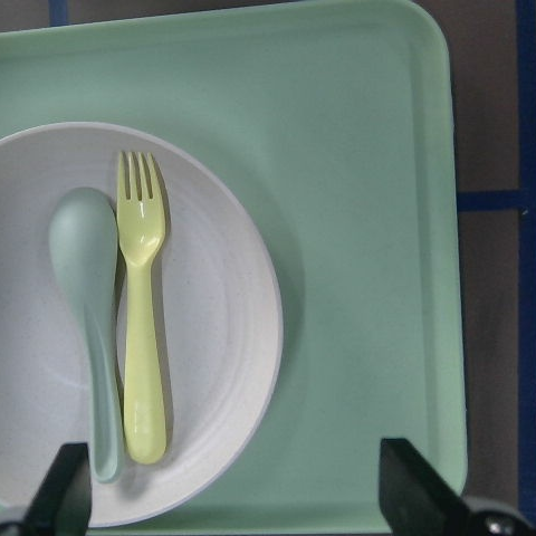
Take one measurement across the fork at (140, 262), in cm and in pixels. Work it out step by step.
Actual size ~ 15.8 cm
Edges: (140, 153), (142, 462)
Size in the image = sqrt((142 - 140)**2 + (462 - 153)**2) = 309 px
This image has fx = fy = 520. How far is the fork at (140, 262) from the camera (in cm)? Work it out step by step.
Depth = focal length * actual size / size in the image = 520 * 15.8 / 309 = 26.6 cm
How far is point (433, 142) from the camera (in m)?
0.259
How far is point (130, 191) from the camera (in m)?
0.265
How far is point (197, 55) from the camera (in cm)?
27.0
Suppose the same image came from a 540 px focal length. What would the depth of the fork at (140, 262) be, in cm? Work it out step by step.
Depth = focal length * actual size / size in the image = 540 * 15.8 / 309 = 27.6 cm
